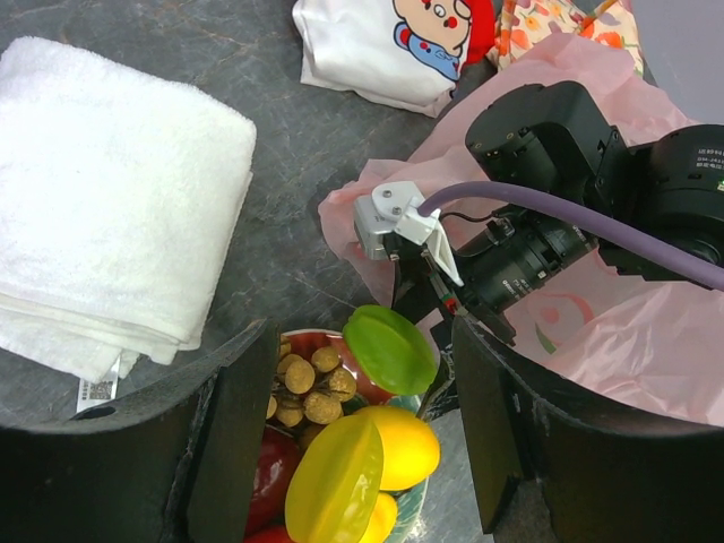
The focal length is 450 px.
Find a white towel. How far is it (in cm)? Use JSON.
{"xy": [102, 192], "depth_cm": 33.0}
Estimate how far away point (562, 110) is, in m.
0.23
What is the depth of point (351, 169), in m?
0.46
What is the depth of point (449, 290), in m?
0.29
